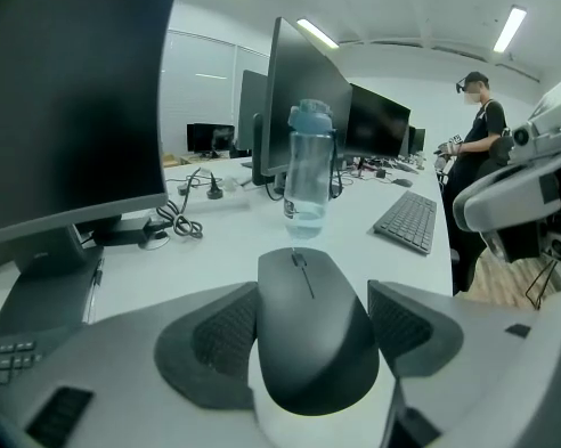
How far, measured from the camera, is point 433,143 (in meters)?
2.264

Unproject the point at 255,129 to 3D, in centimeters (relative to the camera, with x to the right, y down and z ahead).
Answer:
(-7.9, -27.3, 45.9)

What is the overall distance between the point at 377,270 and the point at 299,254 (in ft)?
0.723

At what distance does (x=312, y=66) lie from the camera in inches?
12.17

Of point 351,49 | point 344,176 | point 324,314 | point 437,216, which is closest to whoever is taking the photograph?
point 324,314

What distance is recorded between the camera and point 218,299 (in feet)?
0.235

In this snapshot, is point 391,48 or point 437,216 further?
point 391,48

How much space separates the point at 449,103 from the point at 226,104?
4075mm

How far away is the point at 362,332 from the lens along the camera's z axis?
2.90 inches

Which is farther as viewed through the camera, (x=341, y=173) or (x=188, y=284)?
(x=341, y=173)

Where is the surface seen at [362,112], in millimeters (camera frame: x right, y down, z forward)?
(394, -556, 681)

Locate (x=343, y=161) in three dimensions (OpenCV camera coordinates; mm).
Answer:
(374, -374, 933)

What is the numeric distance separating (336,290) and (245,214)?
1.199 ft

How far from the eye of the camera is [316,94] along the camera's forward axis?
0.366 meters

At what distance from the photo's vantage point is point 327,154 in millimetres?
275

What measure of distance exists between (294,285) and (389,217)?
38.2 cm

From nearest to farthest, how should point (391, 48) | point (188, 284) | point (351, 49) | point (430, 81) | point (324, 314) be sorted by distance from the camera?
point (324, 314) → point (188, 284) → point (430, 81) → point (391, 48) → point (351, 49)

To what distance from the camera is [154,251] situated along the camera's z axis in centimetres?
29.5

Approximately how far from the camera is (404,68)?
2.079 meters

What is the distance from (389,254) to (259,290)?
0.297 m

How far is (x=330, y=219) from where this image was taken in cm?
42.0

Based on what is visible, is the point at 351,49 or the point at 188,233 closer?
the point at 188,233

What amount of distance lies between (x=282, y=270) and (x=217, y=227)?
30.8 centimetres
